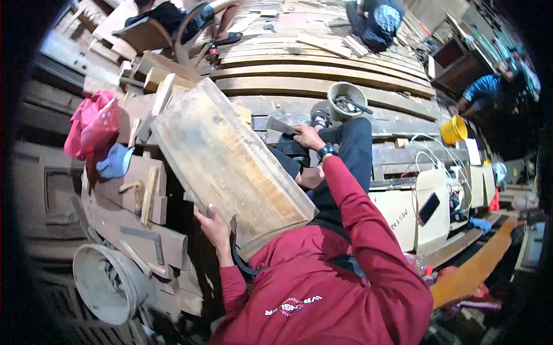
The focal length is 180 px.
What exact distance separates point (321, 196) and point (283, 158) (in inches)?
7.26

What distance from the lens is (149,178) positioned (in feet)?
1.52

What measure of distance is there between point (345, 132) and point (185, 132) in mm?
558

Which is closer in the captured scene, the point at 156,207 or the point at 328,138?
the point at 156,207

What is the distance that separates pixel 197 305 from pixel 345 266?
0.69 metres

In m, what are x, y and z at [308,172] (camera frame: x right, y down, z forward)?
(0.093, 0.012, 0.626)

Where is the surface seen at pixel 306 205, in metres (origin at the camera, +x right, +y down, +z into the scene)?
(0.069, 0.107, 0.513)

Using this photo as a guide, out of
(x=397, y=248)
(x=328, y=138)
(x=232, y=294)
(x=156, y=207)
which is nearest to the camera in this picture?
(x=397, y=248)

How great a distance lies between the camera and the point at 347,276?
0.31 m

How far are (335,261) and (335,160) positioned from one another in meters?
0.29

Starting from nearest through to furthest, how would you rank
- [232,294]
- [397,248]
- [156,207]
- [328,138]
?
[397,248], [232,294], [156,207], [328,138]

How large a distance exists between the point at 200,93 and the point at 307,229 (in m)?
0.55

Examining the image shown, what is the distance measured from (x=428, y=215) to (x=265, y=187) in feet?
2.39

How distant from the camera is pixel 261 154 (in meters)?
0.51

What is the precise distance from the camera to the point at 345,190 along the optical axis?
1.454 feet

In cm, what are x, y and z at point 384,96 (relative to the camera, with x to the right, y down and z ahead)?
(94.3, -67.6, 133.7)

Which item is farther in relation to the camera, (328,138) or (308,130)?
(328,138)

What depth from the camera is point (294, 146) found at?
0.64 m

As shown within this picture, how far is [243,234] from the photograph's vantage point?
48.6 centimetres

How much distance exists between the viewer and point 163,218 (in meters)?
0.49

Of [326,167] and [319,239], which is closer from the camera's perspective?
[319,239]

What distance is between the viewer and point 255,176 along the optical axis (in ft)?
1.64

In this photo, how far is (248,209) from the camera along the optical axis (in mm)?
491
